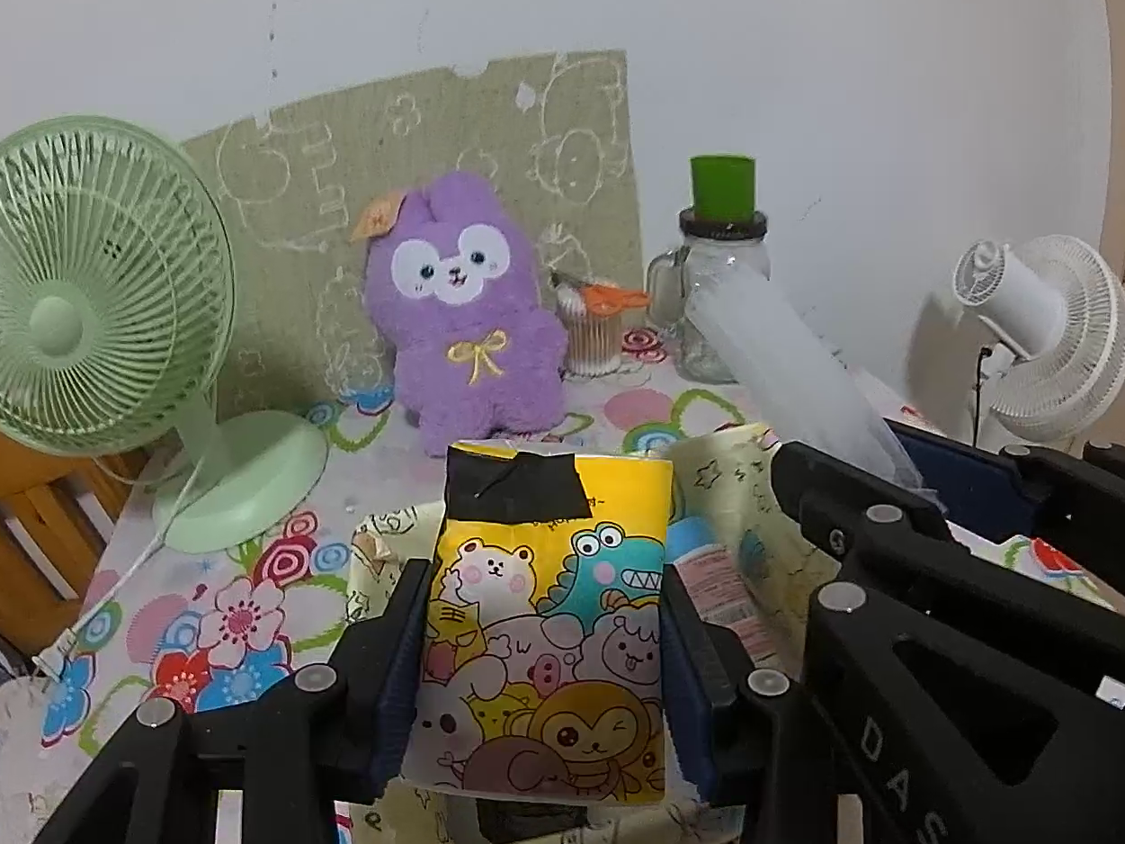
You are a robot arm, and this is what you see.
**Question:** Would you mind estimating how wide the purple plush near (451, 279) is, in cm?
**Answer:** 12 centimeters

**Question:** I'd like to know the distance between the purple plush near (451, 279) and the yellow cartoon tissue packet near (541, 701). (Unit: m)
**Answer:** 0.35 meters

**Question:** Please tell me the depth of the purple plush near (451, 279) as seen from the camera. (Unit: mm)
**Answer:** 397 millimeters

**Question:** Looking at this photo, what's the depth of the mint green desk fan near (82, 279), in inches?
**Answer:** 8 inches

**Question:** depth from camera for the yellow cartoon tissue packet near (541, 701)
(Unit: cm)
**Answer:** 9 centimeters

